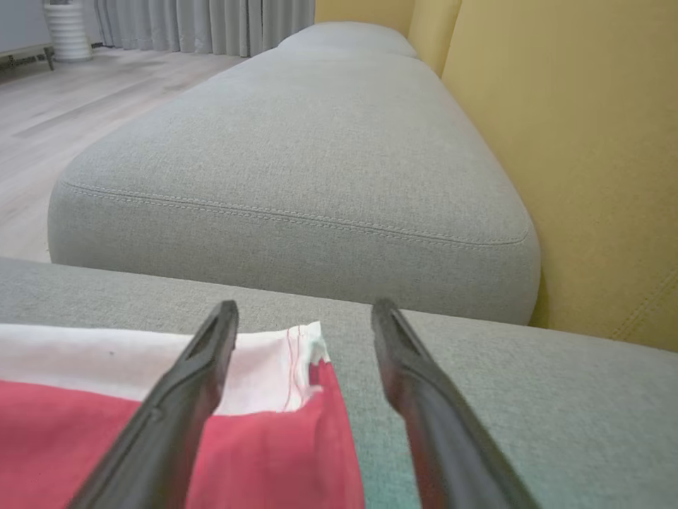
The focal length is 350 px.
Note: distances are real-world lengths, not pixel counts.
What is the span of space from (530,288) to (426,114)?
339 mm

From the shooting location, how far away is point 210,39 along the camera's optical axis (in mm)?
3007

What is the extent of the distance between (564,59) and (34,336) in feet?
1.928

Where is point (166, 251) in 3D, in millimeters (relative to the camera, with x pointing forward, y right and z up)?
(341, -177, 4)

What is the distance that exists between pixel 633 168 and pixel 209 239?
15.07 inches

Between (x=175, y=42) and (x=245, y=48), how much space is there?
24.75 inches

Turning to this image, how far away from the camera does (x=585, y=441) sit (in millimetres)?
143

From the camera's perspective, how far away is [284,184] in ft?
1.169

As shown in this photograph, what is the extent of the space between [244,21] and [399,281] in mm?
3355

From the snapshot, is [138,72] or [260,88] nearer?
[260,88]

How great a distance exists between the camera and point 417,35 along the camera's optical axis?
1.725 meters

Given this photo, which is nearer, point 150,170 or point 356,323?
point 356,323

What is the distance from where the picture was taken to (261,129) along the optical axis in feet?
1.419

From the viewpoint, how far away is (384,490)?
0.111 metres

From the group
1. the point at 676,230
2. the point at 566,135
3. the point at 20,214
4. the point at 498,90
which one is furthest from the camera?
the point at 20,214

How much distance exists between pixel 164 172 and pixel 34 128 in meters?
1.541

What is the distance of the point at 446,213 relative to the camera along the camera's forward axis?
1.178 ft

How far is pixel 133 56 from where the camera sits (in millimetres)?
2742

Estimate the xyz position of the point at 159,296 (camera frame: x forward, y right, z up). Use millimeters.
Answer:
(196, -107, -25)

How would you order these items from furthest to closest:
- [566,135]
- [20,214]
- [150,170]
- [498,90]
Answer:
1. [20,214]
2. [498,90]
3. [566,135]
4. [150,170]

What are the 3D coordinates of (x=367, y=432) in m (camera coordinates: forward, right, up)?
(0.131, 0.011, -0.069)

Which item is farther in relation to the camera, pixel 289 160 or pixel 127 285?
pixel 289 160

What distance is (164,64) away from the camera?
8.395 feet
